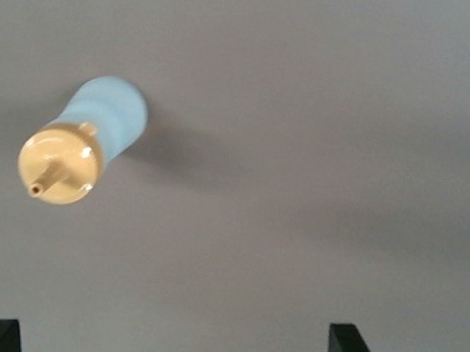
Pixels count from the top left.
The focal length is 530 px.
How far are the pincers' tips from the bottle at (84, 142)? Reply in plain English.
That's about 205 mm.
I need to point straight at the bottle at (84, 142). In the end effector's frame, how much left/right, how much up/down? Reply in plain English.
The gripper should go 72 mm left and 38 mm up.
